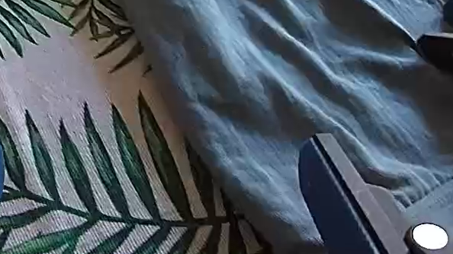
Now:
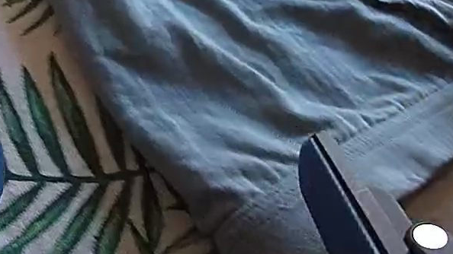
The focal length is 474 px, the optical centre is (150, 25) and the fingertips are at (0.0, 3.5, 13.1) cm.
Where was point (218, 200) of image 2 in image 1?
[309, 252]
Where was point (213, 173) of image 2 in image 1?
[306, 226]
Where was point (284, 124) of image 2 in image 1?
[367, 179]
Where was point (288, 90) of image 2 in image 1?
[368, 145]
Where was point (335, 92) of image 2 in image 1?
[408, 149]
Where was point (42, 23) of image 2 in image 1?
[130, 61]
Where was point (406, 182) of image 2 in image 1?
out of view
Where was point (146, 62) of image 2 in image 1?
[238, 111]
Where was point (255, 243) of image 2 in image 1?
out of view
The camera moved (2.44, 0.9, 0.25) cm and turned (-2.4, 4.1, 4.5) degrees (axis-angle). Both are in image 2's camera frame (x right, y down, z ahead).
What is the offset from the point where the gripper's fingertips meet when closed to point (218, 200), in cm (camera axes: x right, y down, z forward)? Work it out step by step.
Same point in image 1: (309, 252)
Lens distortion: too large to triangulate
Depth ≈ 13.7 cm
Right of the camera ≈ 2.1 cm
Down from the camera ≈ 5.4 cm
Offset = (right, down, depth) - fingertips = (2.1, 5.4, 13.7) - (0.0, 3.5, 13.1) = (2.1, 1.9, 0.6) cm
Would the fingertips close on that exact spot? no
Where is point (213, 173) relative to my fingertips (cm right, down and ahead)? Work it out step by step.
Same point in image 1: (306, 226)
Lens distortion: too large to triangulate
Depth ≈ 14.4 cm
Right of the camera ≈ 2.0 cm
Down from the camera ≈ 4.7 cm
Offset = (right, down, depth) - fingertips = (2.0, 4.7, 14.4) - (0.0, 3.5, 13.1) = (2.0, 1.2, 1.3) cm
Would the fingertips close on that exact spot? maybe
